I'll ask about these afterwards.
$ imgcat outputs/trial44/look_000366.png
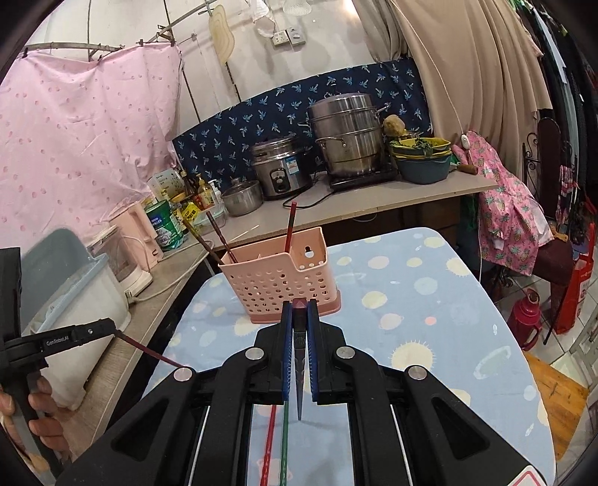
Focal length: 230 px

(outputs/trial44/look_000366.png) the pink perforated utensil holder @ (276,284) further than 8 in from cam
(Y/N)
Y

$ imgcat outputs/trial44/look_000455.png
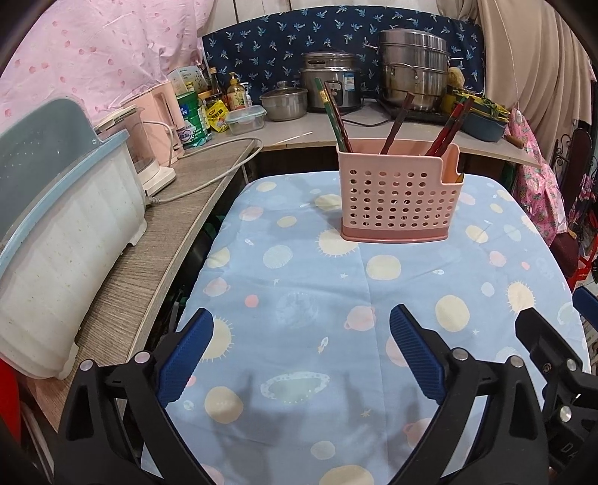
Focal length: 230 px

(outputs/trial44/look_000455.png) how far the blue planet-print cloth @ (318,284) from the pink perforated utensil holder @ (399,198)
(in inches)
6.4

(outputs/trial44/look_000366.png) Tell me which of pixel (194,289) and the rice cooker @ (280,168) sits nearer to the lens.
pixel (194,289)

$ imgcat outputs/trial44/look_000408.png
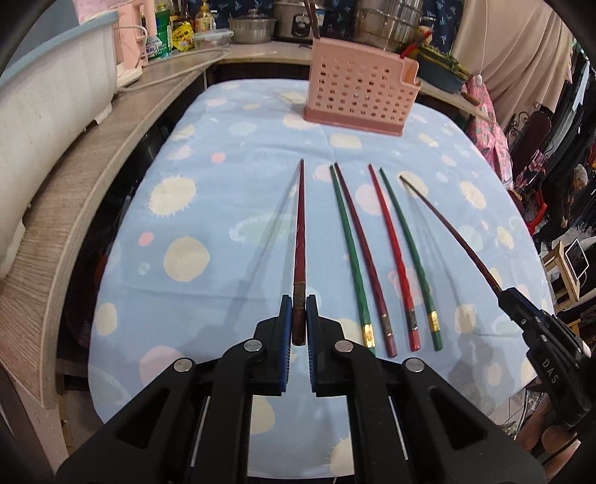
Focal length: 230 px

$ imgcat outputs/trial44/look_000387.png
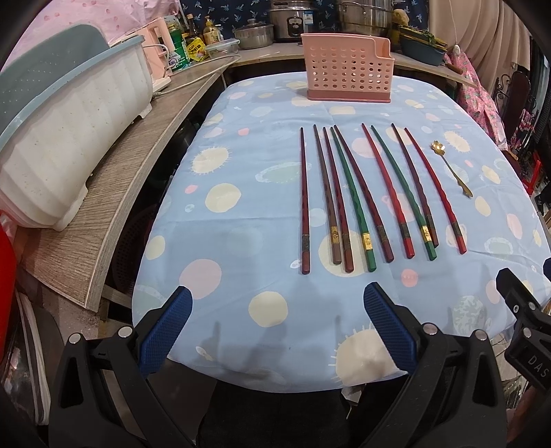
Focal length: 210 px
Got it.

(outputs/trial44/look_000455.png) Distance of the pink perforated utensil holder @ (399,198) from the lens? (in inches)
11.3

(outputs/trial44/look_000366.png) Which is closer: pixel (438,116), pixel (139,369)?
pixel (139,369)

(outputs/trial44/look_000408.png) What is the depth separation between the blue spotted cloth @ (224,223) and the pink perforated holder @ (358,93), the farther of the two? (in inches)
2.9

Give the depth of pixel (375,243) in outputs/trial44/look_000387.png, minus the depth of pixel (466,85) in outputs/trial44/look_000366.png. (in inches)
-19.8

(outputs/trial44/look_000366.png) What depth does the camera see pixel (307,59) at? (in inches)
37.9

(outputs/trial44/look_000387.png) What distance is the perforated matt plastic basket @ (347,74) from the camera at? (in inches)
12.8

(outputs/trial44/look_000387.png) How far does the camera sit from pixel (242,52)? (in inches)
27.0

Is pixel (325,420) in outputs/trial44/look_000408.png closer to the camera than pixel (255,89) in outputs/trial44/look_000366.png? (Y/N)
Y

